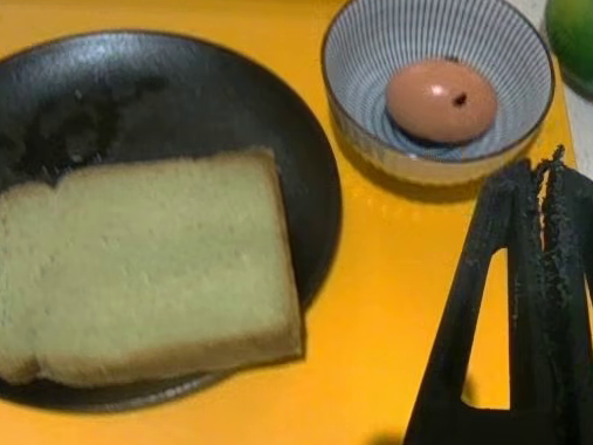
The scene depth at the point at (250, 95) is 409 mm.
Looking at the point at (239, 274) and the point at (577, 66), what sits nearer the lens is the point at (239, 274).
Relative to the camera, the bread @ (129, 269) sits at a depth of 346 mm.
